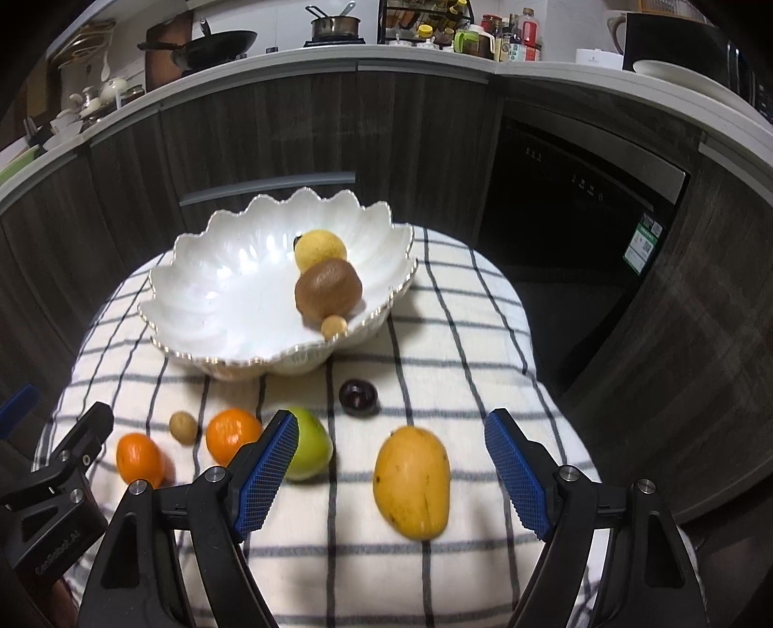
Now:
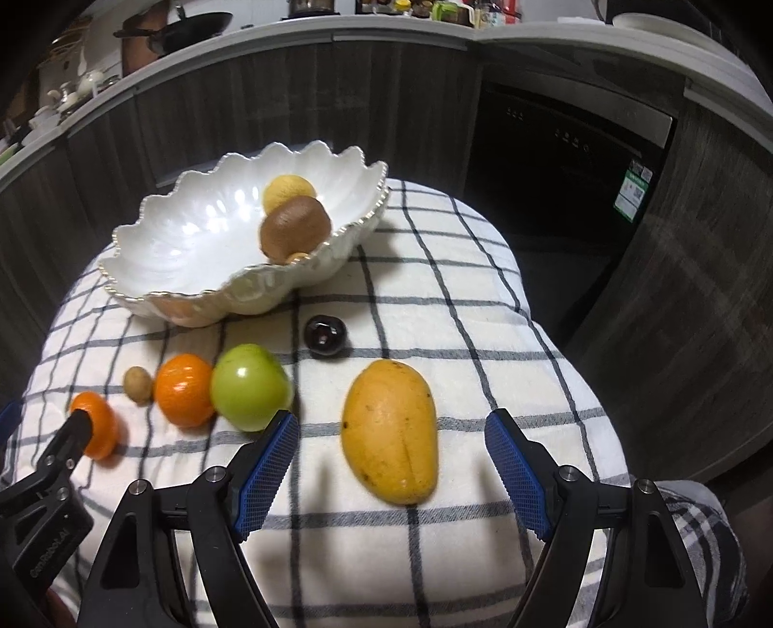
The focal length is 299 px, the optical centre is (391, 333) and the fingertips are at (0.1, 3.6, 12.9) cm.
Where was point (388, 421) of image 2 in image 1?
[412, 478]
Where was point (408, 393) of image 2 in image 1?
[430, 457]
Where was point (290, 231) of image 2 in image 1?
[325, 296]
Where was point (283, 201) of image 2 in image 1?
[317, 261]
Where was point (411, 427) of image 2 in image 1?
[430, 483]
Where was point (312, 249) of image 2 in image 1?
[345, 314]
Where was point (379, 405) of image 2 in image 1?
[405, 465]
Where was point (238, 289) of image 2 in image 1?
[286, 362]
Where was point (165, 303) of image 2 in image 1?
[216, 366]
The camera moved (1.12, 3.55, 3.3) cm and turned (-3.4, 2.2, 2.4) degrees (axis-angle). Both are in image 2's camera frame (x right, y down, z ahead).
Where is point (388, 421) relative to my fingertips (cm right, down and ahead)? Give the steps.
Match in image 1: (412, 478)
Lens distortion: too large to triangulate
Estimated depth ≈ 13.5 cm
Right of the camera = (x - centre x) × depth / focal length = (388 - 391) × 13.5 / 299 = -0.1 cm
Down from the camera = (y - centre y) × depth / focal length = (421 - 333) × 13.5 / 299 = 4.0 cm
Offset = (right, down, depth) - fingertips = (-0.1, 4.0, 13.5) - (0.1, 3.6, 12.9) = (-0.2, 0.4, 0.6) cm
Would the fingertips close on that exact spot? yes
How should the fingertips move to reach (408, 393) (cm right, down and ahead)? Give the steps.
Match in image 1: (430, 457)
Lens distortion: too large to triangulate
Estimated depth ≈ 14.4 cm
Right of the camera = (x - centre x) × depth / focal length = (408 - 391) × 14.4 / 299 = 0.8 cm
Down from the camera = (y - centre y) × depth / focal length = (393 - 333) × 14.4 / 299 = 2.9 cm
Offset = (right, down, depth) - fingertips = (0.8, 2.9, 14.4) - (0.1, 3.6, 12.9) = (0.7, -0.7, 1.5) cm
Would the fingertips close on that exact spot? no
